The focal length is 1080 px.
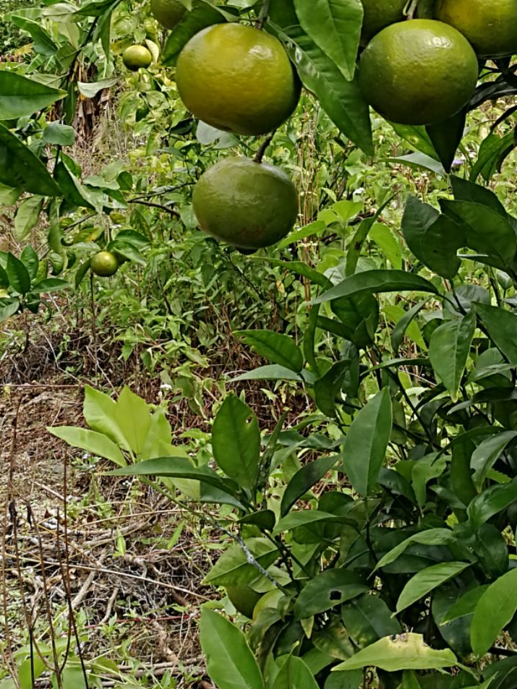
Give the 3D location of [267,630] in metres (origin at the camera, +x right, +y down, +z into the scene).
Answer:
(0.01, 0.20, 0.81)

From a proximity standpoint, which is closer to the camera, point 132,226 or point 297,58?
point 297,58

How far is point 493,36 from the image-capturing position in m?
0.47

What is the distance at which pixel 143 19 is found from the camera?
1.45m

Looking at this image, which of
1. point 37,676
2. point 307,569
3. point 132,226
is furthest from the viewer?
point 132,226

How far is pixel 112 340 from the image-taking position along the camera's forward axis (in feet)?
10.3

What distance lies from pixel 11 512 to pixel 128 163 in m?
2.09

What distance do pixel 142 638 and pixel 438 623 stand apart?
1.26m

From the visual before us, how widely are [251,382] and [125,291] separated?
69 cm

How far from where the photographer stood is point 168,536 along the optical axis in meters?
2.19

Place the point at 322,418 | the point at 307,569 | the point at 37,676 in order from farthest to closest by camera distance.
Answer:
1. the point at 37,676
2. the point at 322,418
3. the point at 307,569

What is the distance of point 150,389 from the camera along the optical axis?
2.87 meters

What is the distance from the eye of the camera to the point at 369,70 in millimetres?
463

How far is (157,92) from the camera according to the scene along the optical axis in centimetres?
274

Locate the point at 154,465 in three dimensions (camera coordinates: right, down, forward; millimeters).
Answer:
(-64, 74, 722)

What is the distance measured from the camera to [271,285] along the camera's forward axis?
2.67 meters

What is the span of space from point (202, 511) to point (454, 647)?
1.27 meters

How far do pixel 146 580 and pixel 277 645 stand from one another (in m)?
1.24

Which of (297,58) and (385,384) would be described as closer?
(297,58)

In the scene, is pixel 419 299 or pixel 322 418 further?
pixel 419 299

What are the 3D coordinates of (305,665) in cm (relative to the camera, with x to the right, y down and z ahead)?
(3, 19, 69)

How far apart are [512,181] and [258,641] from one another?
2.02m

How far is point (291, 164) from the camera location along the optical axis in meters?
2.35
